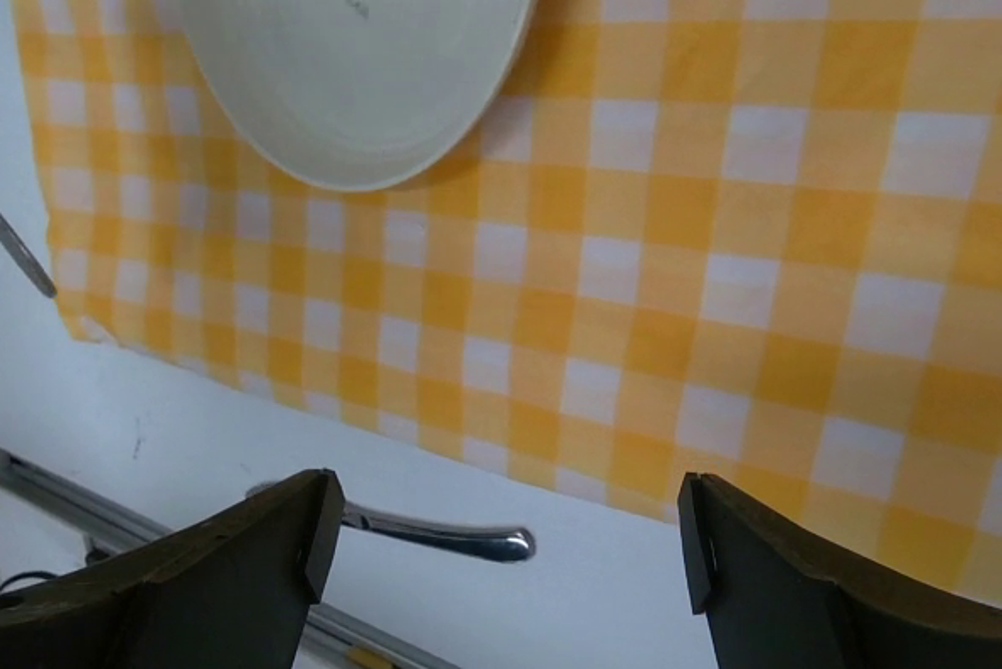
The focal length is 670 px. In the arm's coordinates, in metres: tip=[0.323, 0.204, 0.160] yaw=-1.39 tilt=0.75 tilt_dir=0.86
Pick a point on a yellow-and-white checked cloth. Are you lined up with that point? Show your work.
Yellow-and-white checked cloth: at (742, 241)
Where the gripper would land if lowered vertically: (691, 360)
Error right in the picture ≈ 0.014 m
Error up in the picture ≈ 0.045 m
Picture right, in the arm's axes = (cos(yaw), sin(yaw)) = (cos(-1.39), sin(-1.39)) = (0.180, -0.984)
Picture up, in the arm's axes = (-sin(yaw), cos(yaw)) = (0.984, 0.180)
Move = error right × picture right + error up × picture up = 0.014 × (0.180, -0.984) + 0.045 × (0.984, 0.180) = (0.047, -0.006) m
Goal = tip + move = (0.323, 0.204) + (0.047, -0.006) = (0.370, 0.198) m
Distance to move = √(0.047² + (-0.006)²) = 0.047 m
Lined up (within 0.02 m)? 0.047 ≥ 0.02, so no
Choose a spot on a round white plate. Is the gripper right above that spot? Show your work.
Round white plate: at (354, 92)
Where the gripper would land if lowered vertically: (691, 360)
Error right in the picture ≈ -0.165 m
Error up in the picture ≈ 0.105 m
Picture right, in the arm's axes = (cos(yaw), sin(yaw)) = (cos(-1.39), sin(-1.39)) = (0.180, -0.984)
Picture up, in the arm's axes = (-sin(yaw), cos(yaw)) = (0.984, 0.180)
Move = error right × picture right + error up × picture up = -0.165 × (0.180, -0.984) + 0.105 × (0.984, 0.180) = (0.074, 0.181) m
Goal = tip + move = (0.323, 0.204) + (0.074, 0.181) = (0.397, 0.385) m
Distance to move = √(0.074² + 0.181²) = 0.196 m
Lined up (within 0.02 m)? 0.196 ≥ 0.02, so no
